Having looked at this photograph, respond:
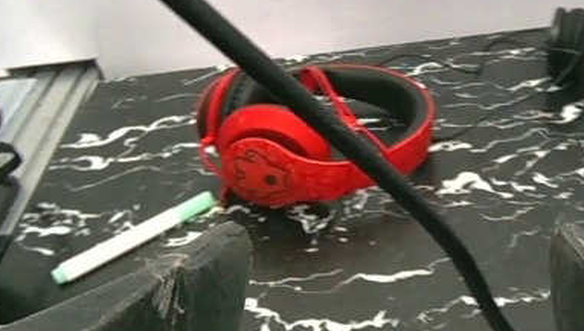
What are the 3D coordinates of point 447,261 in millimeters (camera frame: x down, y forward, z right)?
(67, 452, 109)

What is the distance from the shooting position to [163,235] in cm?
53.3

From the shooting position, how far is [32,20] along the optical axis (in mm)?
768

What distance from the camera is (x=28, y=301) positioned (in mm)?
505

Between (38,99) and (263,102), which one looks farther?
(38,99)

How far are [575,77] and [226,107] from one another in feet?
1.023

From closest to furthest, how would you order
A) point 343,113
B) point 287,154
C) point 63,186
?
1. point 287,154
2. point 343,113
3. point 63,186

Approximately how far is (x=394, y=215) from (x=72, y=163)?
0.305 meters

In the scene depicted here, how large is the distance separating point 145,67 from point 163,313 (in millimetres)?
704

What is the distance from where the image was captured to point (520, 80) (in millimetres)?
628

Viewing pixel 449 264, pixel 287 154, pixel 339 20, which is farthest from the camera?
pixel 339 20

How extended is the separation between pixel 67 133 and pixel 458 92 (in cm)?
37.7

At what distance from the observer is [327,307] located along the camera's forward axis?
444 mm

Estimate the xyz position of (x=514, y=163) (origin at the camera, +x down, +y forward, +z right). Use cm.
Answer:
(-0.1, 52.5, 18.3)

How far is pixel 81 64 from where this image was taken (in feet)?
2.651

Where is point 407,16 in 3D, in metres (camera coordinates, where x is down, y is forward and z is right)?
(-0.169, 0.738, 0.131)

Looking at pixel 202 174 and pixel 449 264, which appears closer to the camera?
pixel 449 264

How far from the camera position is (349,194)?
0.533 m

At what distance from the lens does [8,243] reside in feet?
1.852

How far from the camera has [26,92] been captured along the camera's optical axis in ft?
2.537

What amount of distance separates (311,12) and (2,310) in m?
0.419

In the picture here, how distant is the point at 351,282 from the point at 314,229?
2.56 inches

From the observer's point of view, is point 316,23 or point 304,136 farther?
point 316,23
